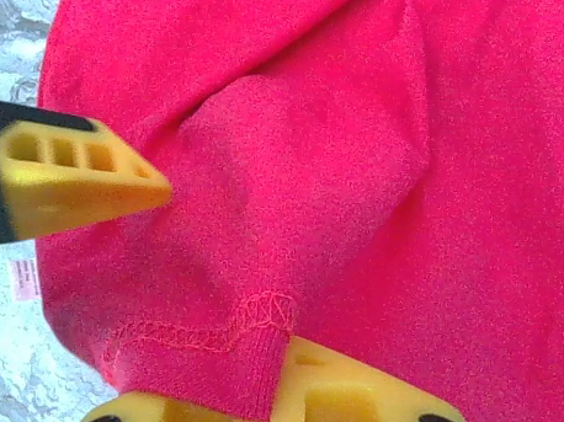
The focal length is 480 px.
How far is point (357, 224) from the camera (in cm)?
23.0
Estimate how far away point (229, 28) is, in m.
0.301
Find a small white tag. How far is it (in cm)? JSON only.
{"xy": [25, 286], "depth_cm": 32.4}
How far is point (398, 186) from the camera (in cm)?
24.0
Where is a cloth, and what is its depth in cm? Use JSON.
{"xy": [387, 89], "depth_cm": 26.2}
